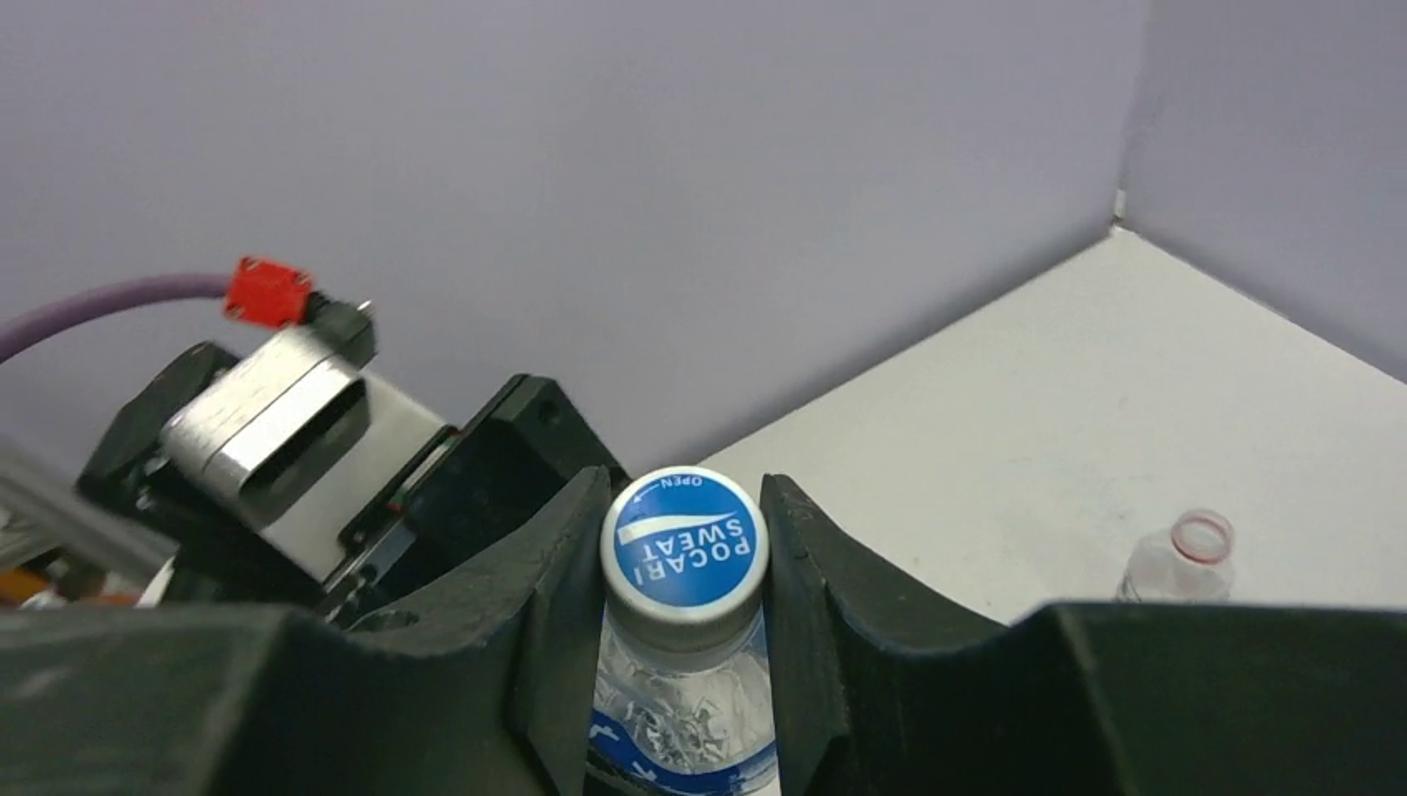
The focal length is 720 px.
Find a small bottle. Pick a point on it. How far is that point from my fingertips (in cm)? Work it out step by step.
Where the fingertips would meet: pixel (683, 485), depth ~ 14.9 cm
Small bottle: pixel (1180, 571), depth ~ 45.8 cm
Ahead = object depth - fingertip depth = 45.8 - 14.9 = 30.9 cm
Right of the fingertips ~ 31.3 cm
Down from the fingertips ~ 9.4 cm
Total distance = sqrt(ahead**2 + right**2 + down**2) = sqrt(30.9**2 + 31.3**2 + 9.4**2) = 45.0 cm
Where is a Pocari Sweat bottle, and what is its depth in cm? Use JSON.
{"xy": [696, 597], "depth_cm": 11.9}
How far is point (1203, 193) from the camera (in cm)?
74.4
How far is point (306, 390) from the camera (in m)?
0.179
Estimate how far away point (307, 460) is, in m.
0.187
